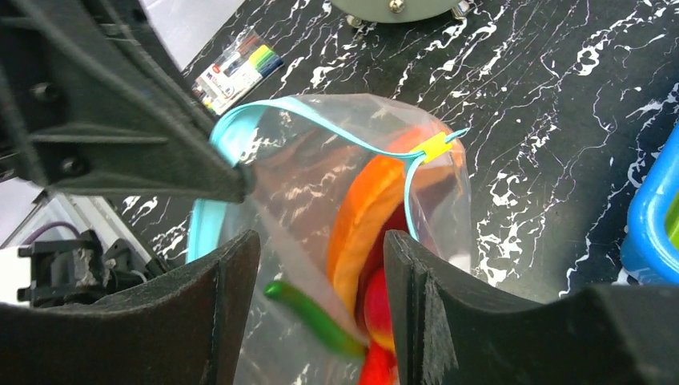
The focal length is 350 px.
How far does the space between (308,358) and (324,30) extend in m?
0.479

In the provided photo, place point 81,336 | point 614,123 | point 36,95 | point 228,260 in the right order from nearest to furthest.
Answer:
point 81,336 → point 228,260 → point 36,95 → point 614,123

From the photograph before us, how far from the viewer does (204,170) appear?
0.445 ft

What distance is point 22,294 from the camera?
1.076 feet

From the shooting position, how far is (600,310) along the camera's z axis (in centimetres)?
3.4

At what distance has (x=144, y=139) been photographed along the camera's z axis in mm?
133

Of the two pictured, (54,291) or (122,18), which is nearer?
(122,18)

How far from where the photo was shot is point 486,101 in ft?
1.409

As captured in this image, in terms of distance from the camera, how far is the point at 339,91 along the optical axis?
503mm

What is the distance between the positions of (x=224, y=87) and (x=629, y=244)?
22.19 inches

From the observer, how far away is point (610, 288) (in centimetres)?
3.5

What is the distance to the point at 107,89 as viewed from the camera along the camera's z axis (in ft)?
0.417

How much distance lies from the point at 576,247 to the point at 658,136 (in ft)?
0.486

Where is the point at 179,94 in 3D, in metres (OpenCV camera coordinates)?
(-0.063, -0.040, 0.137)

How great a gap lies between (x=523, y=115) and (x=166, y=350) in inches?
17.43

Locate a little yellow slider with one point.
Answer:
[435, 146]

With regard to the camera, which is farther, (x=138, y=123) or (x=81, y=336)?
(x=138, y=123)

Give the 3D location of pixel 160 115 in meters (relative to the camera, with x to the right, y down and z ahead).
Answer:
(-0.067, -0.030, 0.128)
